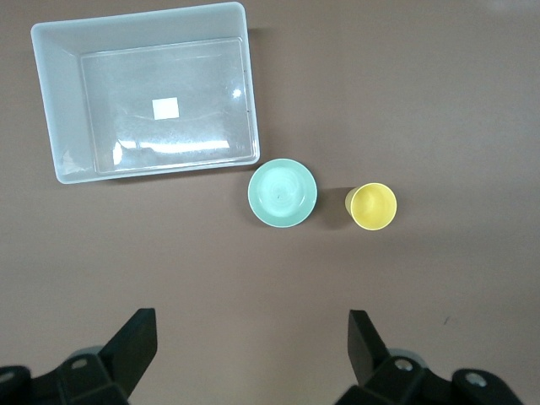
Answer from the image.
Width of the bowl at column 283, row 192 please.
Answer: 12.3 centimetres.
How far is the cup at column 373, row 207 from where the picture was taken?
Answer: 60.0 centimetres.
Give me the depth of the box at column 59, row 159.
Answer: 51.2 centimetres.
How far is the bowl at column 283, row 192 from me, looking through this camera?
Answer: 61.0 centimetres.
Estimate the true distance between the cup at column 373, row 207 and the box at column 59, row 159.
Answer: 53.4 centimetres.
